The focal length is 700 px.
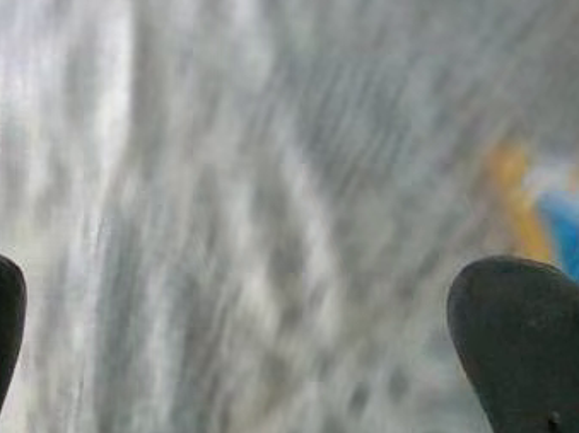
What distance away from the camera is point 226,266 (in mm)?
221

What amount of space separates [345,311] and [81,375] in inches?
3.35

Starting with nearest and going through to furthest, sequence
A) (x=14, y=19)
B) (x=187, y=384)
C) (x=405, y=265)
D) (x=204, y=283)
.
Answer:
(x=187, y=384)
(x=204, y=283)
(x=405, y=265)
(x=14, y=19)

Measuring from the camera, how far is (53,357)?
0.18m

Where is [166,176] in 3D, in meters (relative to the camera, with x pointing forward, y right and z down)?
(0.240, -0.043, -0.014)

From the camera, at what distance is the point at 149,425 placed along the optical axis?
0.593 ft

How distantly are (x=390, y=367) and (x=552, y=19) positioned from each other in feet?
0.83

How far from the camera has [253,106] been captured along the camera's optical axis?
0.906 ft

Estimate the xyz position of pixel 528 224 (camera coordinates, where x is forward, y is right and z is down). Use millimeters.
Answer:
(271, 88, 3)

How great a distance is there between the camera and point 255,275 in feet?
0.73

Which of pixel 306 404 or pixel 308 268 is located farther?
pixel 308 268

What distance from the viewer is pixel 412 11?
0.35 metres

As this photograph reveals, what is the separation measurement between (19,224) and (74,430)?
2.82 inches

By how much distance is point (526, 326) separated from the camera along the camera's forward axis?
87 millimetres

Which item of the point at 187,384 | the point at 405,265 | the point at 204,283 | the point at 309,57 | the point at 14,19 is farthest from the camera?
the point at 309,57

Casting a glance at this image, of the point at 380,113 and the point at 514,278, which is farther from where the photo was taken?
the point at 380,113

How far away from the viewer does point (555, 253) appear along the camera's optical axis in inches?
10.36

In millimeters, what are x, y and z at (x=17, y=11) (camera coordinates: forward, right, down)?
(280, -113, -86)

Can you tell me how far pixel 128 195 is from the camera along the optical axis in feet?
0.75

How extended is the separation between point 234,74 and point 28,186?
0.10 meters

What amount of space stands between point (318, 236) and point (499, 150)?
10.0 cm

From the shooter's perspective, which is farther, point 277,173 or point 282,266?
point 277,173

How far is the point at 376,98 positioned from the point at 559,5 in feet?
0.53
